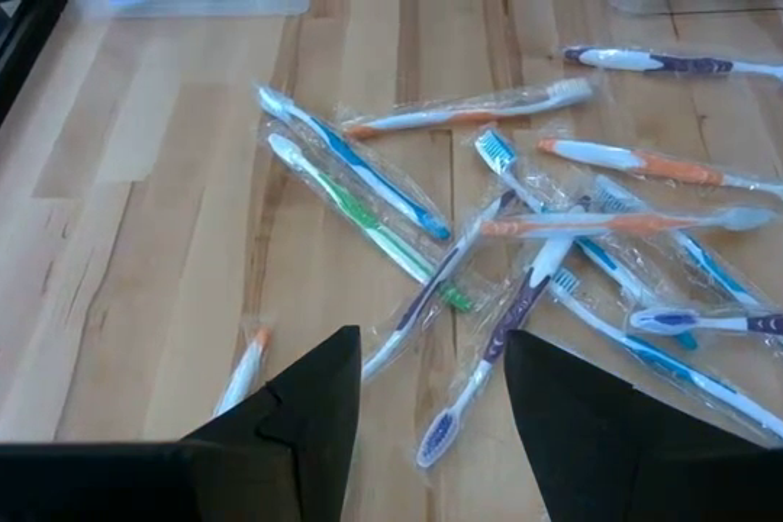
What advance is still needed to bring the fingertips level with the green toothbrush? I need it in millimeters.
Moving straight along its axis, the tool tip reaches the level of the green toothbrush after 185mm.
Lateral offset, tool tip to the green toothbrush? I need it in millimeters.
Relative to the jaws, the side-to-side position of the green toothbrush is 7mm to the left.
